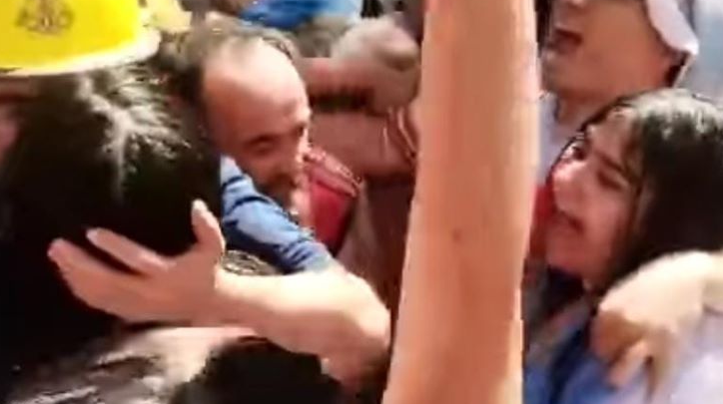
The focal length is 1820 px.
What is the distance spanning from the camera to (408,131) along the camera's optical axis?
1664 millimetres

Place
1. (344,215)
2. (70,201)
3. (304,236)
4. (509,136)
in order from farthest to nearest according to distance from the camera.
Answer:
(344,215) > (304,236) > (70,201) > (509,136)

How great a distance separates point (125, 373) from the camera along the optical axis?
63cm

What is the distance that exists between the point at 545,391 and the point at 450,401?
724 mm

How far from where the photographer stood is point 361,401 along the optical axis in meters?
1.06

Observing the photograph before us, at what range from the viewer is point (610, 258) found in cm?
157

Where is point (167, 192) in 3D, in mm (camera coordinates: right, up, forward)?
(-101, 5, 946)

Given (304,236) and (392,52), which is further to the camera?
(392,52)

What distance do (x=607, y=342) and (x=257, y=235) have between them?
298 millimetres

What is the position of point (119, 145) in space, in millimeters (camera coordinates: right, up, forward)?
(-126, 30, 950)

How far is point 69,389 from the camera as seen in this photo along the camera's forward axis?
0.62 metres

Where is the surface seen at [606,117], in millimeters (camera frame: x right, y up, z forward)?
(220, 76, 1634)

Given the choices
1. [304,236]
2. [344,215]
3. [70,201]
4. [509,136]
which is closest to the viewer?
[509,136]

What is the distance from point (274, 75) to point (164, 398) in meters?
1.02

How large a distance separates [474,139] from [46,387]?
21cm

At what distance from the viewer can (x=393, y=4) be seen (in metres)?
2.81

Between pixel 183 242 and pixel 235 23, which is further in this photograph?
pixel 235 23

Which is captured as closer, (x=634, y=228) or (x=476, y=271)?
(x=476, y=271)

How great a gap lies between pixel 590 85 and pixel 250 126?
1.88ft

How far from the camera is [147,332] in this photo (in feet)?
2.51

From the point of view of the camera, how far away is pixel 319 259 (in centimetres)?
136

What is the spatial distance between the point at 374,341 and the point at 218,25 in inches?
25.4

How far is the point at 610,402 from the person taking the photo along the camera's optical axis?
1451 millimetres
